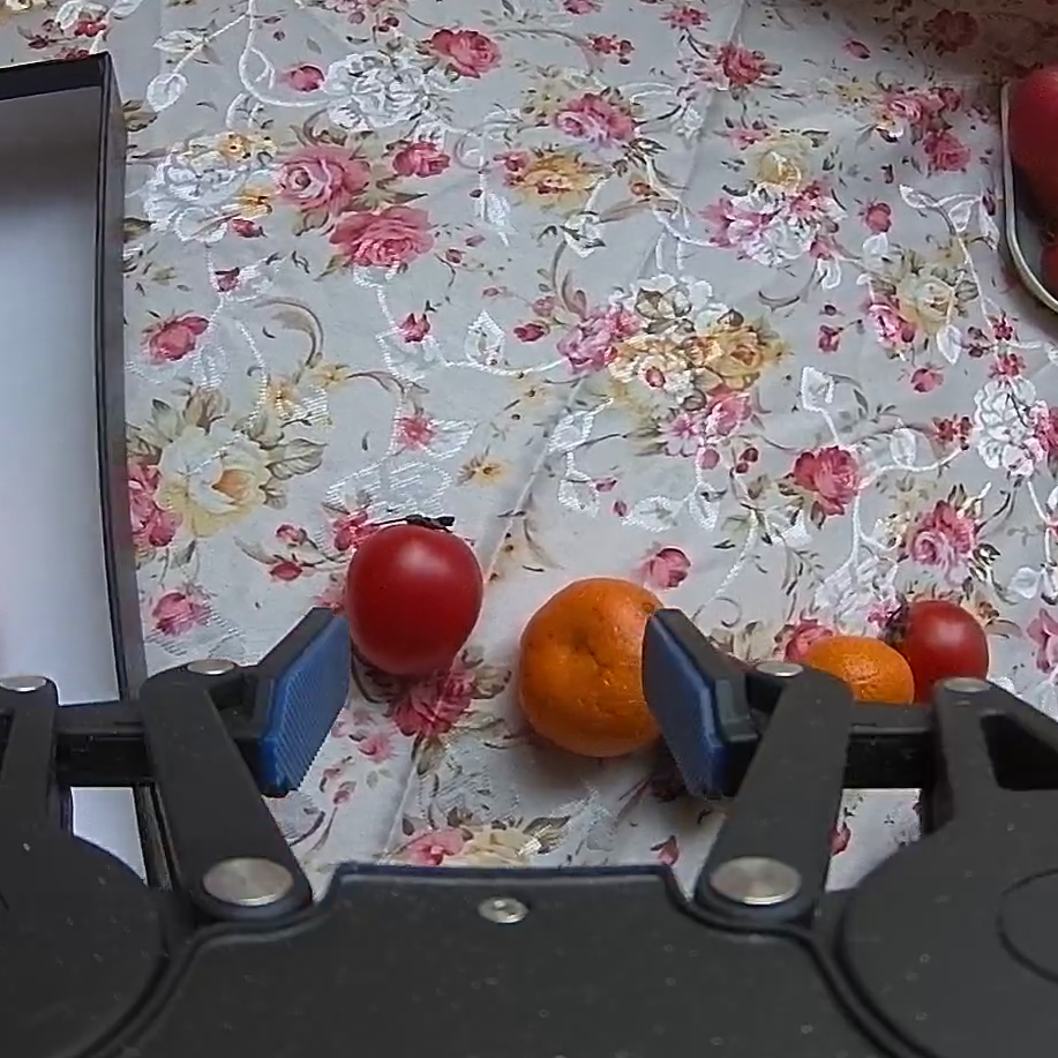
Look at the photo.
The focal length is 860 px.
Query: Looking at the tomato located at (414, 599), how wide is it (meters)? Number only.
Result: 0.032
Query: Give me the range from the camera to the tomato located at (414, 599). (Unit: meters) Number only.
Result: 0.192
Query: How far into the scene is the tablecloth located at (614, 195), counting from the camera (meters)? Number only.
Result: 0.273
